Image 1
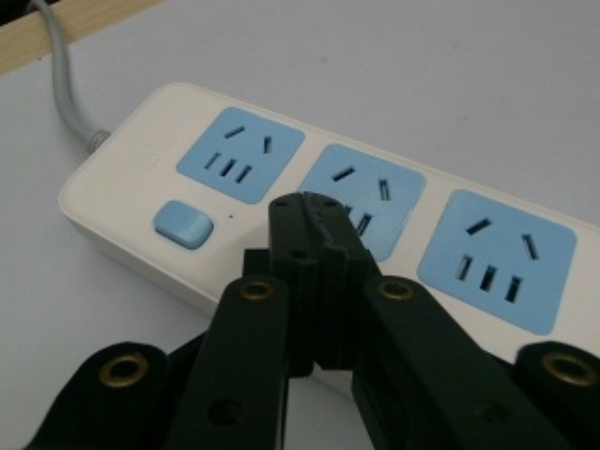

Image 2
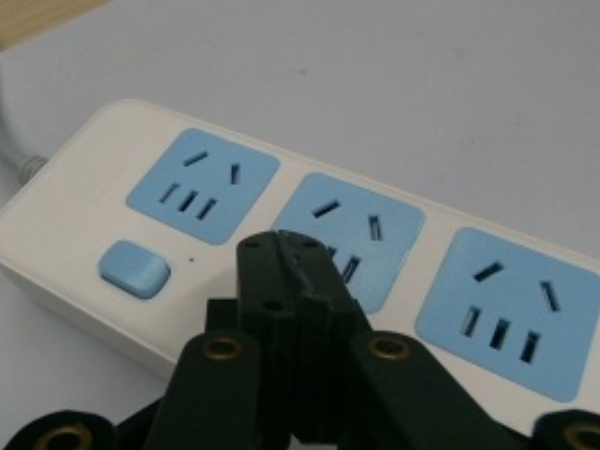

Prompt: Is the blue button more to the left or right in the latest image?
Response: left

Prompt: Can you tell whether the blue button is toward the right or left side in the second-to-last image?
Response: left

